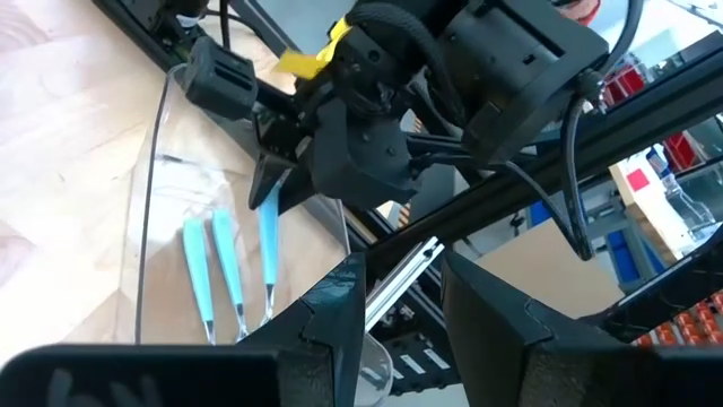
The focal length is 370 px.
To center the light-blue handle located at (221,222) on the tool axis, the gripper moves 144 mm to the left and 74 mm down.
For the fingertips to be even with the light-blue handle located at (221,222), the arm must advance 219 mm.
